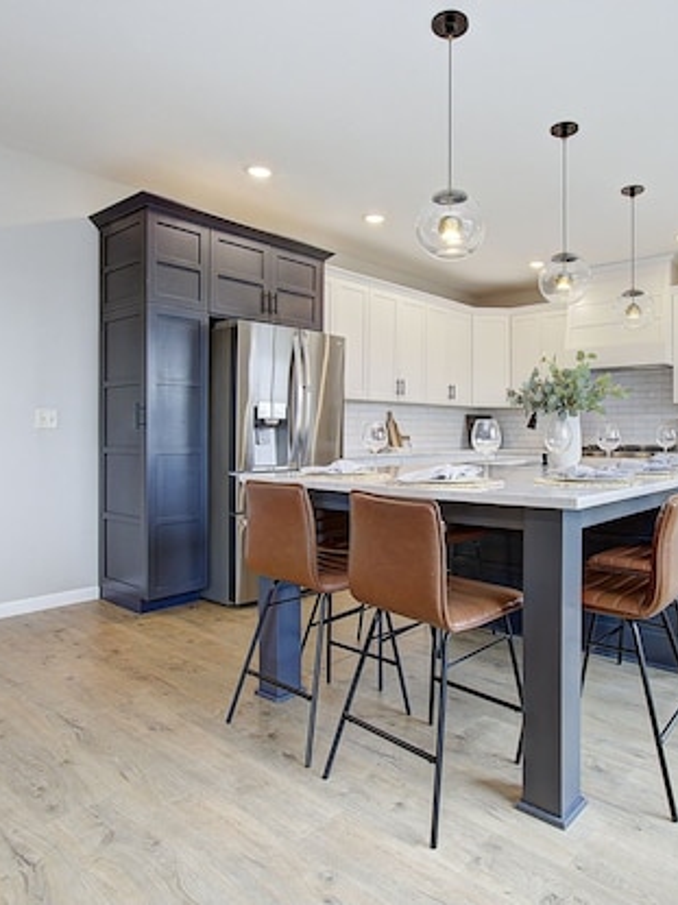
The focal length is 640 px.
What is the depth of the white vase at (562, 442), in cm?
254.7
